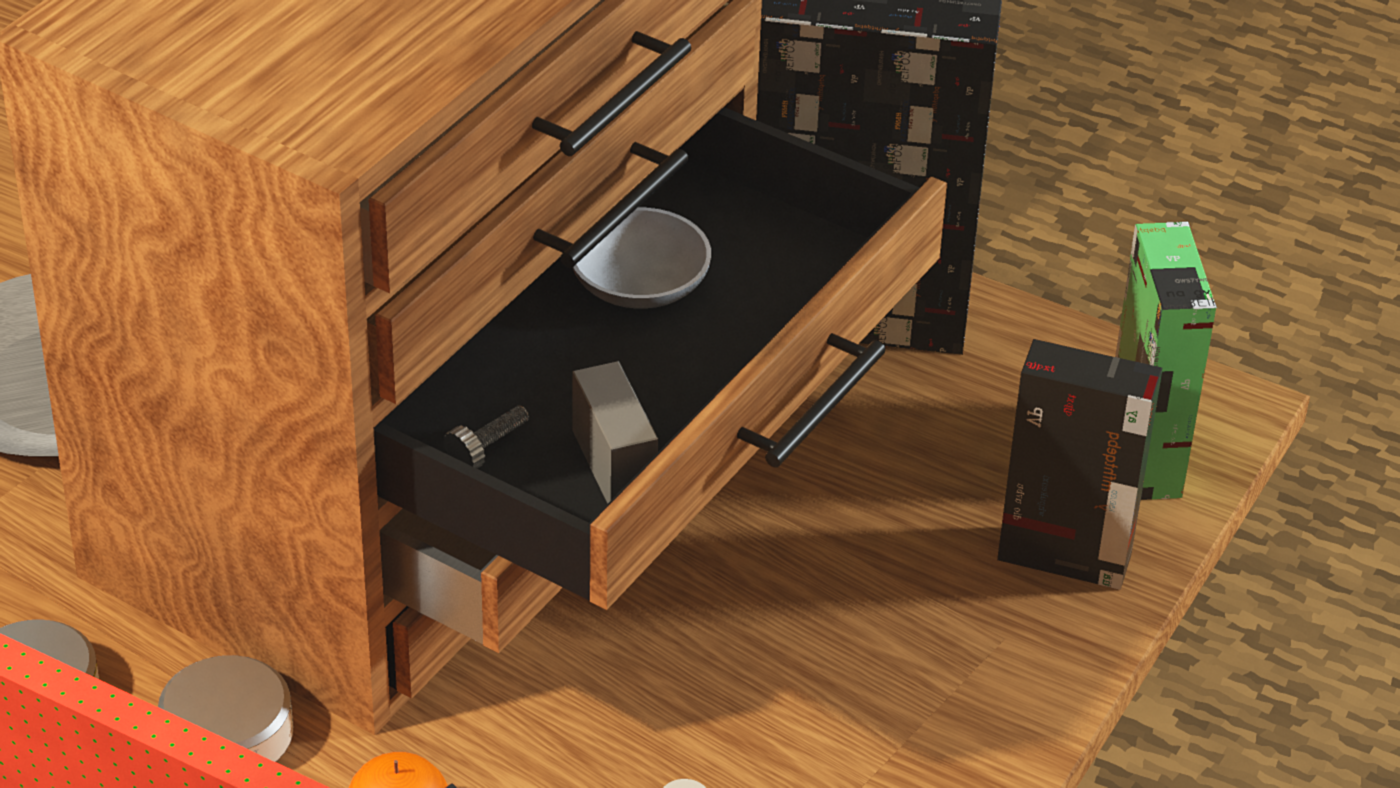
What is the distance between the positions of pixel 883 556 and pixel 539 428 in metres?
0.316

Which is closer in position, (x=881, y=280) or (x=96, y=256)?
(x=96, y=256)

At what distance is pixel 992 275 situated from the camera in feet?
11.956

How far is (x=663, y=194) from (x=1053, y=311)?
373 millimetres

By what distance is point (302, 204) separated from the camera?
177.2cm

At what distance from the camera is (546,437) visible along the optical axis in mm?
1982

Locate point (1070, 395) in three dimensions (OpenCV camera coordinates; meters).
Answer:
(0.244, 0.001, 2.066)

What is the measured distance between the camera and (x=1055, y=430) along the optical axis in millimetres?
2090

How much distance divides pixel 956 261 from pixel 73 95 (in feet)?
2.352

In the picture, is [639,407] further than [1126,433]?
No

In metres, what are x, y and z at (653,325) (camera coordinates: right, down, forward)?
(-0.031, -0.045, 2.065)

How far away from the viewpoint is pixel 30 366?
2.302 m

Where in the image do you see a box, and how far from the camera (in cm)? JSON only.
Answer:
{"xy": [611, 426], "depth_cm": 191.5}

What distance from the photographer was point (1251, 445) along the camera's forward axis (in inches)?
89.72

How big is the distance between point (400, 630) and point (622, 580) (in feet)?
0.663

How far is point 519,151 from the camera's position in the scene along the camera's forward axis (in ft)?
6.180

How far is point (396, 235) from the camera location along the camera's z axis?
1.797 meters
